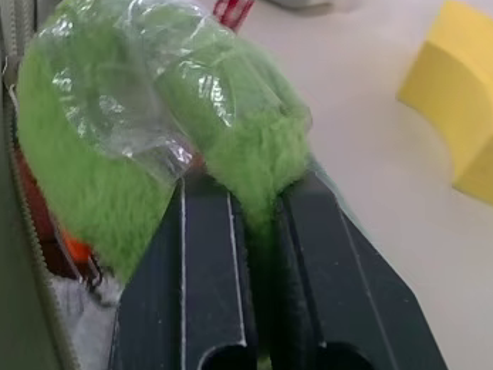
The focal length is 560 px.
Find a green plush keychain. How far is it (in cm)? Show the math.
Position in the image: (135, 84)
Opposite edges: (66, 229), (243, 42)
Size in pixels = sqrt((243 - 66)^2 + (229 - 42)^2) = 257 px
Physical size: about 4.9 cm
Distance from the camera = focal length * physical size / size in pixels = 560 * 4.9 / 257 = 10.7 cm
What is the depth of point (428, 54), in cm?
32.2
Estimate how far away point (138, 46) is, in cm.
10.5
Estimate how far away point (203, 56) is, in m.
0.097
